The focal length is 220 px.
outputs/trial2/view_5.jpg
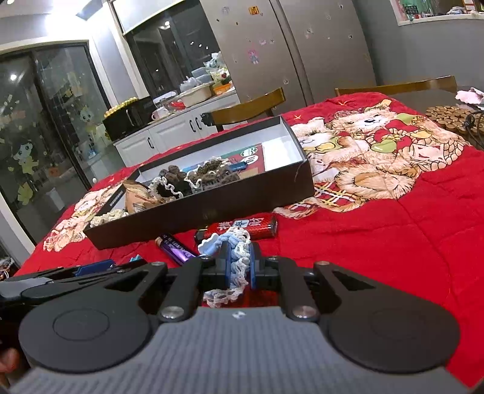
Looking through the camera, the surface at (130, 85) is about 201.7 centimeters away.
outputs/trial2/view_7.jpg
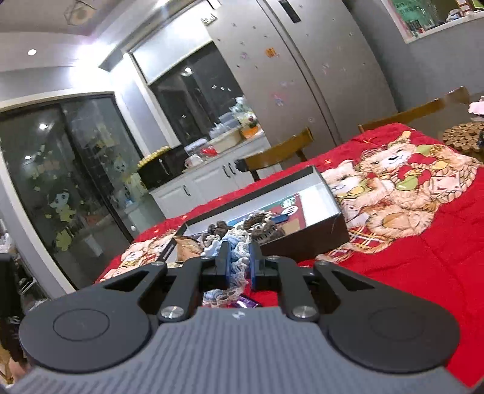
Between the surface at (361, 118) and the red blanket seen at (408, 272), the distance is 133.7 centimeters.
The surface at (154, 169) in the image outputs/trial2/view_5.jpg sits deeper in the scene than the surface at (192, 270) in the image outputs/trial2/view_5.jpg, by 36.1 centimeters.
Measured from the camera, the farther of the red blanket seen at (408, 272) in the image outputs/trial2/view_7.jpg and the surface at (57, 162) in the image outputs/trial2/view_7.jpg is the surface at (57, 162) in the image outputs/trial2/view_7.jpg.
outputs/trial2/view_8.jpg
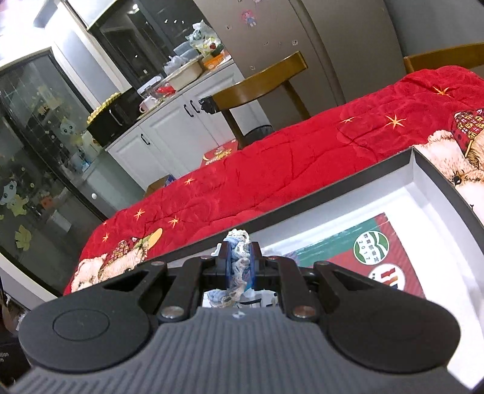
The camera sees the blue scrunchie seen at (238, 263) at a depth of 12.1 centimeters.
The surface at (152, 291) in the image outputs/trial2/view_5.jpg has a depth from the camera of 7.0 centimeters.
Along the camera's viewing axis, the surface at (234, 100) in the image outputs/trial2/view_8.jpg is 84.2 centimeters out.
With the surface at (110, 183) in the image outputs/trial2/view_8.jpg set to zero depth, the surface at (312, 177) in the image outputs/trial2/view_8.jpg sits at -162.9 centimeters.
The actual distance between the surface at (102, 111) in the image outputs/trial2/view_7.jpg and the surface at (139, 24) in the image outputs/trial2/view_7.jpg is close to 105.0 centimeters.
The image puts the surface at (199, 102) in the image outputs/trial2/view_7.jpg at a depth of 223.6 centimeters.
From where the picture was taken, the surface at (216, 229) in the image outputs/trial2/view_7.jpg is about 38.3 centimeters away.
